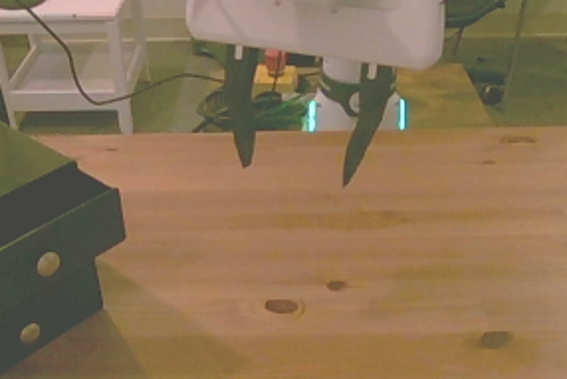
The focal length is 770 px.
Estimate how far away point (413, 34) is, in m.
0.553
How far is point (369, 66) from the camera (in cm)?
57.9
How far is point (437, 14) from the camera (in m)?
0.545
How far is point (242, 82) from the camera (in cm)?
62.4
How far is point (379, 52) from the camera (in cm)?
56.6
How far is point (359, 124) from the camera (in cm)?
59.5
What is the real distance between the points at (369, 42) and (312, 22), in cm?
4.7
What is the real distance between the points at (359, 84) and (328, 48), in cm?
3.6
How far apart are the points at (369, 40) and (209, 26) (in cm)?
13.1
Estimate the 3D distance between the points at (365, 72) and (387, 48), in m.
0.027
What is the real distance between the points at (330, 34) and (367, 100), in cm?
5.7
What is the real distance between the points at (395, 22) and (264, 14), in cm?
10.2
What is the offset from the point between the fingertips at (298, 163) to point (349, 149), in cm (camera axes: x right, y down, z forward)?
3.8, -1.0, -3.3
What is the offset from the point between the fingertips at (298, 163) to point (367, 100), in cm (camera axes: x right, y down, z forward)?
5.0, -4.7, -5.0
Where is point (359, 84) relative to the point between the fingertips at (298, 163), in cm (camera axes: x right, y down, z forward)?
4.3, -5.9, -5.1
